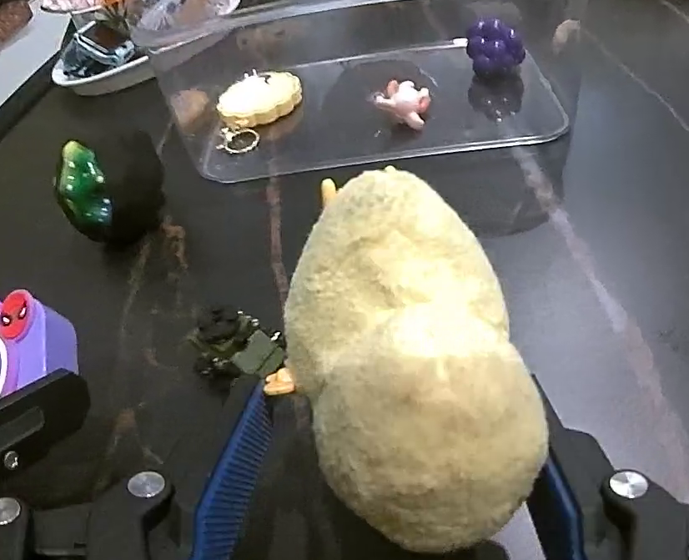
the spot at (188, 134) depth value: 26.0 centimeters
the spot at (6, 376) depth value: 12.8 centimeters
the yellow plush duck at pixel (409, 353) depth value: 8.3 centimeters
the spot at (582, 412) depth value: 16.1 centimeters
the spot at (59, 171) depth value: 23.1 centimeters
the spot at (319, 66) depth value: 22.2 centimeters
